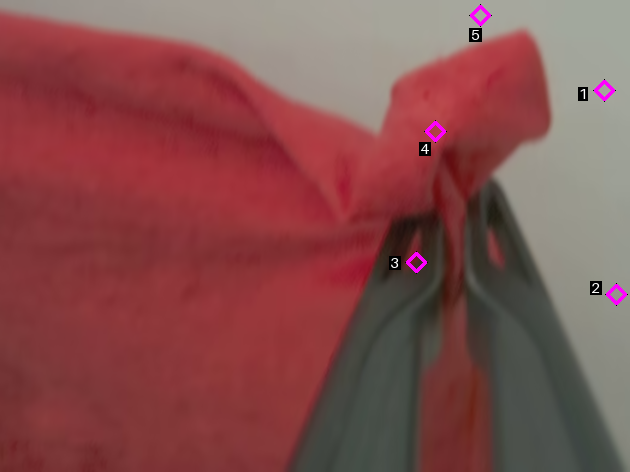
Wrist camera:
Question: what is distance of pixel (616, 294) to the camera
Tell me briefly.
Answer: Pixel (616, 294) has a depth from the camera of 9.2 inches.

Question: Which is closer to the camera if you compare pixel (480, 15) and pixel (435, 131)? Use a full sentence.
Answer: When pixel (480, 15) and pixel (435, 131) are compared by distance to the camera, the closer is pixel (435, 131).

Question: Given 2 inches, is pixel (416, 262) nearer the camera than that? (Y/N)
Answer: N

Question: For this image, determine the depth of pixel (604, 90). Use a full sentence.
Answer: Seen from the camera, pixel (604, 90) lies at a depth of 7.5 inches.

